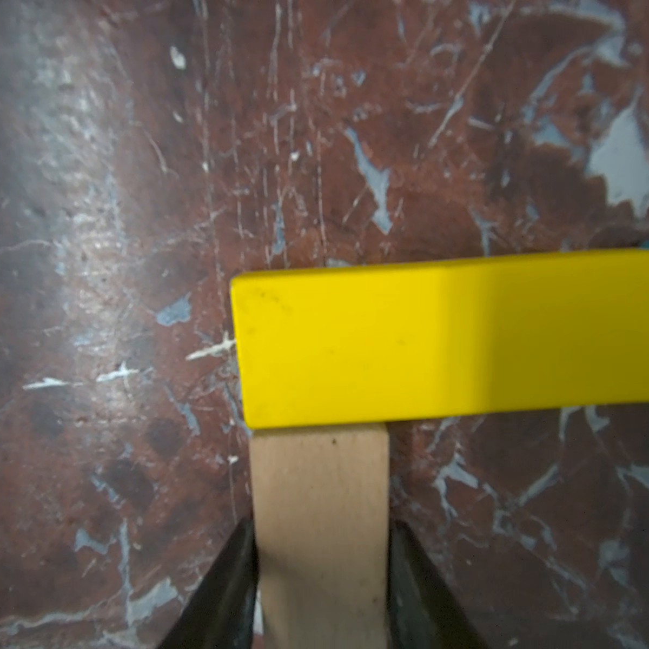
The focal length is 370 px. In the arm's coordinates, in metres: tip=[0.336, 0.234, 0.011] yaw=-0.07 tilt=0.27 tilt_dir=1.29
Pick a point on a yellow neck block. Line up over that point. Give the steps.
Yellow neck block: pixel (458, 338)
Where the gripper would land: (322, 533)
Gap right in the picture ≈ 0.026 m
Gap up in the picture ≈ 0.052 m
Picture right, in the arm's axes = (cos(yaw), sin(yaw)) = (cos(-0.07), sin(-0.07)) = (0.998, -0.070)
Picture up, in the arm's axes = (-sin(yaw), cos(yaw)) = (0.070, 0.998)
Move = gap right · picture right + gap up · picture up = 0.026 · (0.998, -0.070) + 0.052 · (0.070, 0.998) = (0.030, 0.050) m
New position = tip + move = (0.336, 0.234) + (0.030, 0.050) = (0.366, 0.284) m
Distance to move = √(0.030² + 0.050²) = 0.058 m
Lined up to begin with (within 0.02 m)? 0.058 ≥ 0.02, so no
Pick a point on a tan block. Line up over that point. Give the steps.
Tan block: pixel (321, 477)
Where the gripper would land: (322, 533)
Gap right in the picture ≈ -0.002 m
Gap up in the picture ≈ 0.022 m
Picture right, in the arm's axes = (cos(yaw), sin(yaw)) = (cos(-0.07), sin(-0.07)) = (0.998, -0.070)
Picture up, in the arm's axes = (-sin(yaw), cos(yaw)) = (0.070, 0.998)
Move = gap right · picture right + gap up · picture up = -0.002 · (0.998, -0.070) + 0.022 · (0.070, 0.998) = (0.000, 0.022) m
New position = tip + move = (0.336, 0.234) + (0.000, 0.022) = (0.336, 0.256) m
Distance to move = √(0.000² + 0.022²) = 0.022 m
Lined up to begin with (within 0.02 m)? 0.022 ≥ 0.02, so no
